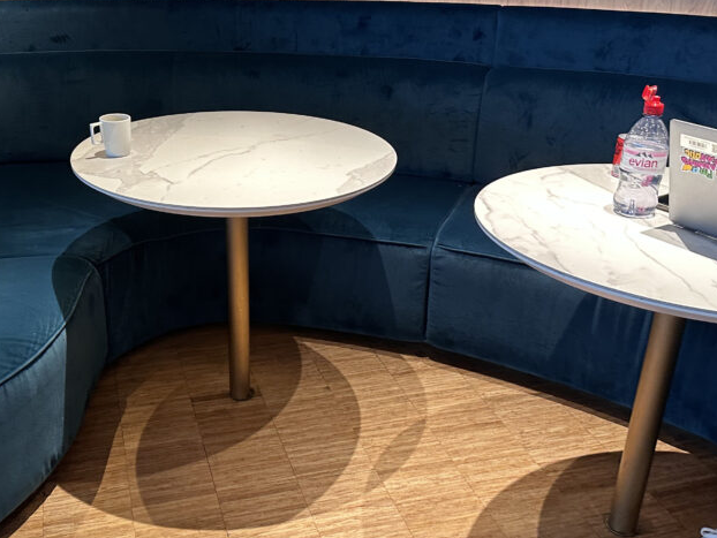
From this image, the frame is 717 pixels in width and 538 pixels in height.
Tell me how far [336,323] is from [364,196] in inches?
16.7

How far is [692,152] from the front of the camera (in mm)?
1562

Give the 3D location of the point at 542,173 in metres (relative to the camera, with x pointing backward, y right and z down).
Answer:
(-1.97, 0.43, -0.23)

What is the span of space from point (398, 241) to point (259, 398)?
0.62 m

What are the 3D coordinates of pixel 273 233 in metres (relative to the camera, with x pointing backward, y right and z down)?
(-2.56, -0.27, -0.11)

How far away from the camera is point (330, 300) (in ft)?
8.53

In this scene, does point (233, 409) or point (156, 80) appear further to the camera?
point (156, 80)

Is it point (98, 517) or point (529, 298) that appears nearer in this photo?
point (98, 517)

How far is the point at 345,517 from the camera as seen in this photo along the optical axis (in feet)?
6.24

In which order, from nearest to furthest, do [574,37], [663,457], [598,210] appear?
[598,210] → [663,457] → [574,37]

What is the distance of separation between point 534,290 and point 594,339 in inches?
8.1

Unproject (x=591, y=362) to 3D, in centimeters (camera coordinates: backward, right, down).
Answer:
(-234, 64, 26)

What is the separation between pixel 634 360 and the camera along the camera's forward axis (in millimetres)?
2274

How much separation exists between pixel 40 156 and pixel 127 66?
44cm

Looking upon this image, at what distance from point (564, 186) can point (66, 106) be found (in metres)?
1.72

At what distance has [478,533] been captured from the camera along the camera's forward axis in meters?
1.88

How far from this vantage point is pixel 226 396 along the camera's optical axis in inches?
91.8

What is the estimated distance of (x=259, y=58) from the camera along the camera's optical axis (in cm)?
285

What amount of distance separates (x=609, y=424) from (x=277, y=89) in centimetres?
152

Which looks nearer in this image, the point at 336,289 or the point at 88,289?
the point at 88,289

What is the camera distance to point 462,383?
8.09 ft

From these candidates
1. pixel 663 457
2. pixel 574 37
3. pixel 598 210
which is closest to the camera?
pixel 598 210

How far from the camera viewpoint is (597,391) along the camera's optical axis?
2.37m
